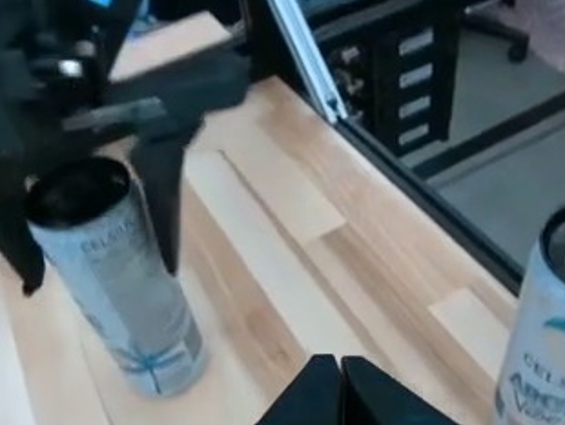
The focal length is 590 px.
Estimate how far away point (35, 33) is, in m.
0.22
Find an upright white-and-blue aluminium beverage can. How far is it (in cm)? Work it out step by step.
Pixel: (117, 274)
Edge pixels: (77, 304), (160, 254)
Size in pixels = sqrt((160 - 77)^2 + (304 - 254)^2) = 97 px
Actual size ≈ 5.1 cm
Distance from the camera = focal length * actual size / size in pixels = 590 * 5.1 / 97 = 31.0 cm
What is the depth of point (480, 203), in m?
1.74
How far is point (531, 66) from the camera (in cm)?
220.0
